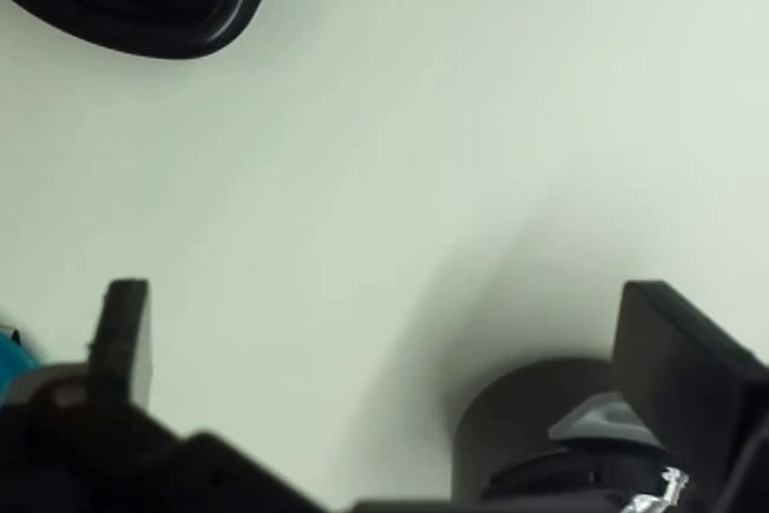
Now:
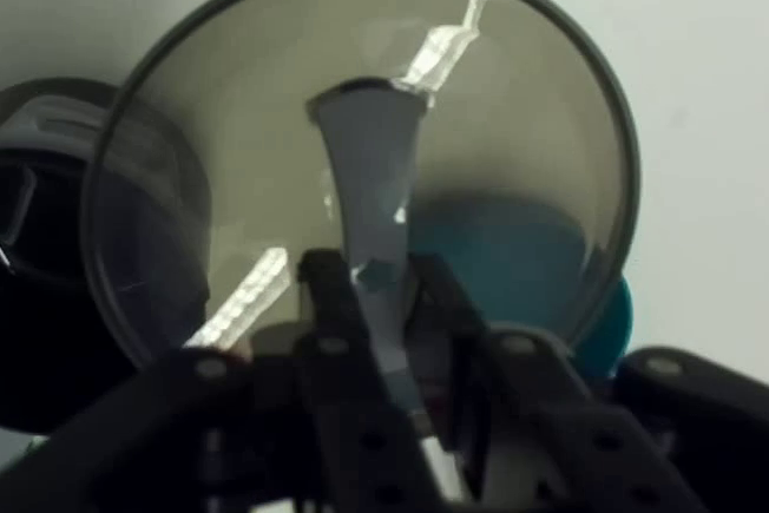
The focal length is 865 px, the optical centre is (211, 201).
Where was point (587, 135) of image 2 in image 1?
out of view
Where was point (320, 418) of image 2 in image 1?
on the gripper
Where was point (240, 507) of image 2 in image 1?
on the gripper
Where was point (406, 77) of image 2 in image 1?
out of view
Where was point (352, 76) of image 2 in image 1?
out of view
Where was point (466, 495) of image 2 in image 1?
on the gripper
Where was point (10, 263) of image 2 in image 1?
out of view
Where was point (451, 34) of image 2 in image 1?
out of view
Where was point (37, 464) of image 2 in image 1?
on the gripper
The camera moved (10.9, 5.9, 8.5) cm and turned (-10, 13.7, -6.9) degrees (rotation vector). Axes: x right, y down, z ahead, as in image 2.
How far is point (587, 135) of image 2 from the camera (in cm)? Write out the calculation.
Same point in image 1: out of view, so can't triangulate
Estimated depth ≈ 17.8 cm
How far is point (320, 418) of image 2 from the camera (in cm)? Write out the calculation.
Same point in image 1: it moves with the camera, so can't triangulate
Estimated depth ≈ 10.3 cm
